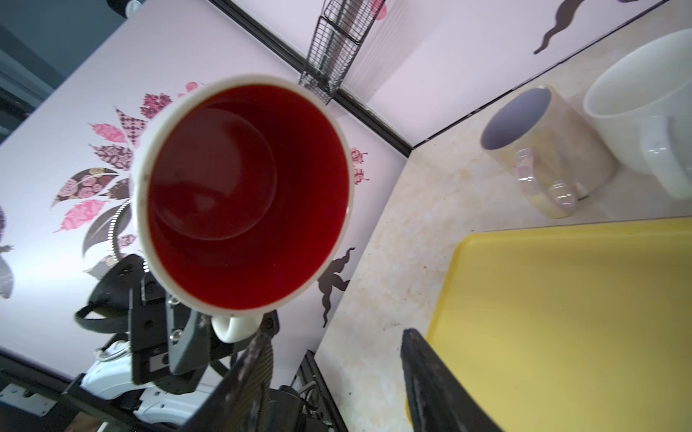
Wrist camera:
Farther one, the point at (x=423, y=27) or the point at (x=364, y=357)? Answer: the point at (x=423, y=27)
Please give distance of the point at (x=364, y=357) from the point at (x=378, y=408). Answer: about 4.0 inches
What is the distance between the camera and the point at (x=57, y=97)? Answer: about 25.1 inches
Give me the range from the camera to the point at (x=48, y=243). Answer: about 23.5 inches
